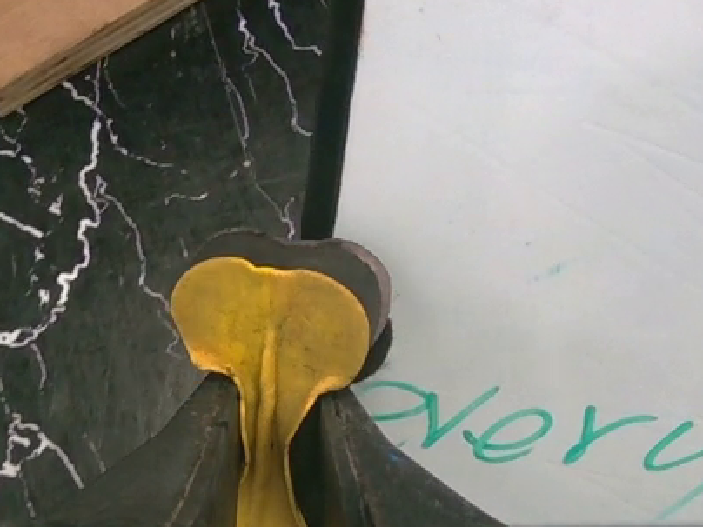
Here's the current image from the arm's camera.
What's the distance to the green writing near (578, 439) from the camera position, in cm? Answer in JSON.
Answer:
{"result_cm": 16.2}
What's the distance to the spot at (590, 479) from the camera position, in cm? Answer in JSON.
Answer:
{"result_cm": 16.7}
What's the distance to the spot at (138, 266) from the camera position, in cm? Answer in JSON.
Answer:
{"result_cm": 22.3}
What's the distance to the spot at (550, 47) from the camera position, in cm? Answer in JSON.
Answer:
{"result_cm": 12.0}
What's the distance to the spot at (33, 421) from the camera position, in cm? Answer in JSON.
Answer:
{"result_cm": 20.5}
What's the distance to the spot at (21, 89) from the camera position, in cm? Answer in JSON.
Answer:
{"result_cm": 23.4}
